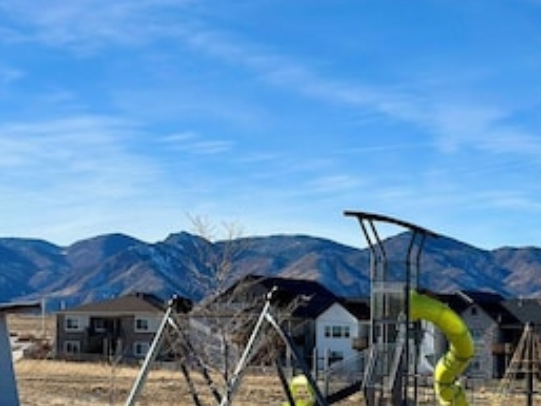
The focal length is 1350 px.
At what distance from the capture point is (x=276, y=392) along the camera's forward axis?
6030 cm

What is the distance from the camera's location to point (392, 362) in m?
38.5

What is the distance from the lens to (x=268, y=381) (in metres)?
67.8

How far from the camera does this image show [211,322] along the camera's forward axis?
40323mm

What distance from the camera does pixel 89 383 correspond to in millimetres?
64738

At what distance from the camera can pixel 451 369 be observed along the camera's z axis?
135 feet

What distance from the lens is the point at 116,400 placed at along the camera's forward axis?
53337 mm

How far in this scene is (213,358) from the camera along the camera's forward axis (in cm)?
4150

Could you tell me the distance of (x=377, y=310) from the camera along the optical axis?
3888 centimetres
